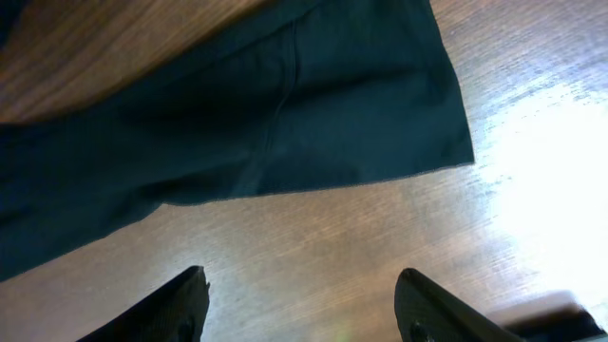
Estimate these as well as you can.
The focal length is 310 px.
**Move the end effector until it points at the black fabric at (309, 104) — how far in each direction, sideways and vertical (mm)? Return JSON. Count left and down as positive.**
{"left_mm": -4, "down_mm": -30}

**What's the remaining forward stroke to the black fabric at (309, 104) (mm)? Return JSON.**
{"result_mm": 115}

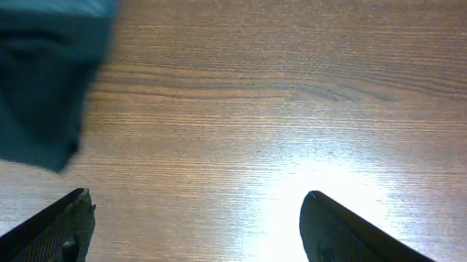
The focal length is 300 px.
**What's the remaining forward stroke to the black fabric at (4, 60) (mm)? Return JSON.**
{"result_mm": 207}

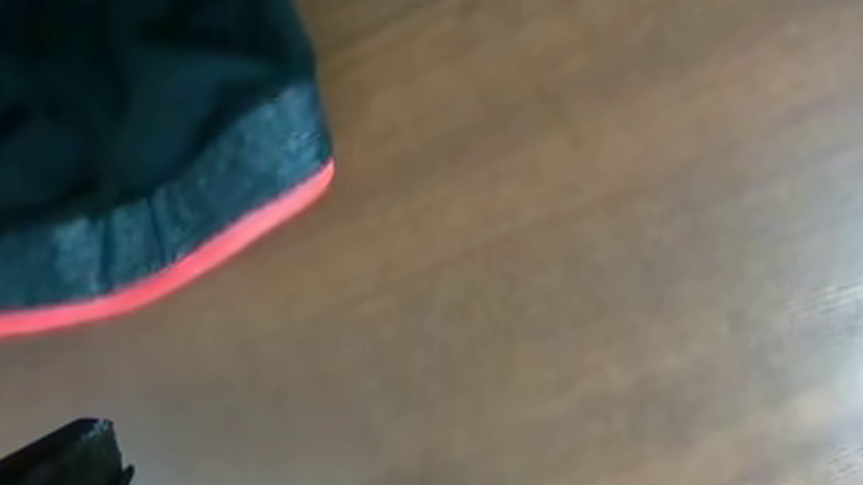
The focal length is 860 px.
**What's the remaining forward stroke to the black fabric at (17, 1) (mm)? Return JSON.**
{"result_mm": 304}

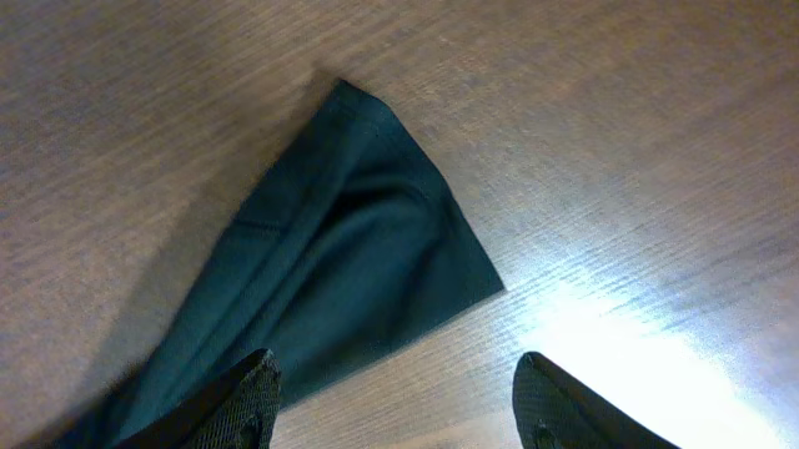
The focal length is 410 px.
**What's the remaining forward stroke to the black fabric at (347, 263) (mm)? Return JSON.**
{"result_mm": 87}

